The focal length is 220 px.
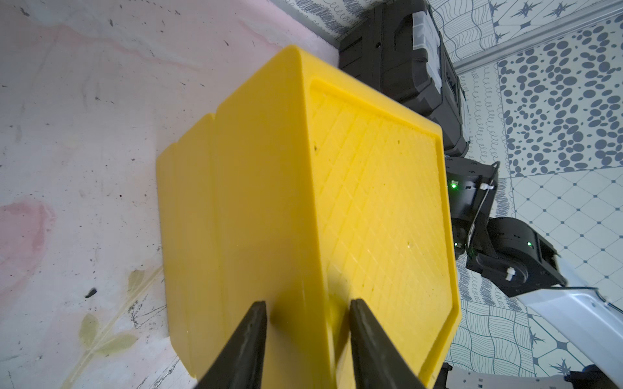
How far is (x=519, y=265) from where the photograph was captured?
26.3 centimetres

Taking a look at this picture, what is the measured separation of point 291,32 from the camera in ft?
1.259

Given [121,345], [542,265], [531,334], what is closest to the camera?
[121,345]

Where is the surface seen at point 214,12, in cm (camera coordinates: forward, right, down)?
(28.9, -12.5, -22.2)

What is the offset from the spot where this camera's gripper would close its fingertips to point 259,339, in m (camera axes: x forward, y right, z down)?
(-0.014, -0.019, 0.001)

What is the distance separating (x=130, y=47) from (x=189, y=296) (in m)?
0.238

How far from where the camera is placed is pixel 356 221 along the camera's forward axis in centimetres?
10.1

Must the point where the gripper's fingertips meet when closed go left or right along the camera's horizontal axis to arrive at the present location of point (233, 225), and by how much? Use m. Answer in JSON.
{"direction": "left", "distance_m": 0.041}

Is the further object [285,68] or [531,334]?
[531,334]

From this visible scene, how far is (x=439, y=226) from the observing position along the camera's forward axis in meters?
0.199

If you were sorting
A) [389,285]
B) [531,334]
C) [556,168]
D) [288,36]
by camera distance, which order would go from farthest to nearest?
[531,334], [556,168], [288,36], [389,285]

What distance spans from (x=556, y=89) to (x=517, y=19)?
0.219 m

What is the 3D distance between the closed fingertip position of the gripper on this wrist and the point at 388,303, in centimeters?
5.0

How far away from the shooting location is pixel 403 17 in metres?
0.410

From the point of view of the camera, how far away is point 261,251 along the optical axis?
0.333 feet

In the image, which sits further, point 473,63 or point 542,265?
point 473,63

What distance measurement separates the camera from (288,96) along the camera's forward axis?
0.082 metres

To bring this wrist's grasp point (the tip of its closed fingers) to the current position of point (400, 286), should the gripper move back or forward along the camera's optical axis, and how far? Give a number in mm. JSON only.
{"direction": "forward", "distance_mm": 37}

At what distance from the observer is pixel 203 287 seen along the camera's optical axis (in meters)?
0.155

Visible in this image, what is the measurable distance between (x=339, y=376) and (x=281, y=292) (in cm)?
3.5

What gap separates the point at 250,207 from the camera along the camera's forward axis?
0.348 feet

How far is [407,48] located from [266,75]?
0.410 m

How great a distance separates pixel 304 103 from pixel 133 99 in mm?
234

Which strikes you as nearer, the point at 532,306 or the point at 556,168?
the point at 532,306

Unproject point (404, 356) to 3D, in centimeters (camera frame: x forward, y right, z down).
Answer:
(12.8, 5.7, 9.2)

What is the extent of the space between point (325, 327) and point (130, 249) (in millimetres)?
222

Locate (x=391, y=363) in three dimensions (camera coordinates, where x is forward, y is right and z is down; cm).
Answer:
(6.2, 2.4, 4.6)
